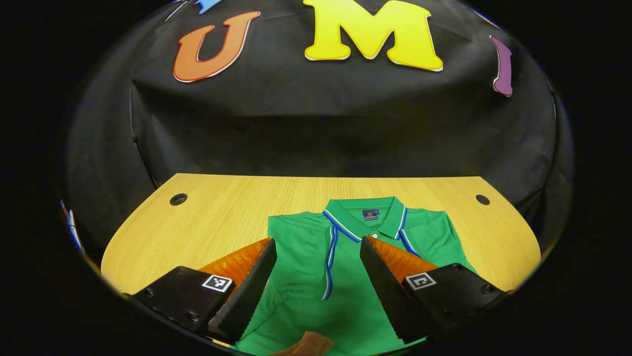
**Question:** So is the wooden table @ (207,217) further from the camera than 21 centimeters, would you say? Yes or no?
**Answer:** Yes.

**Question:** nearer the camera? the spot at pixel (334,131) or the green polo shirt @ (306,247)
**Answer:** The green polo shirt @ (306,247).

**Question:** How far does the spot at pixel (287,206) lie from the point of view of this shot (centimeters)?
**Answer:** 33 centimeters.

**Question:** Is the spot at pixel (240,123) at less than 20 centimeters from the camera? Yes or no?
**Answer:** No.

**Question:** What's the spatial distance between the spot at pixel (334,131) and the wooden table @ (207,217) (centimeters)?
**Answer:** 35 centimeters.

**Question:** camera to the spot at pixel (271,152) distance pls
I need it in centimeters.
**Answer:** 36 centimeters.

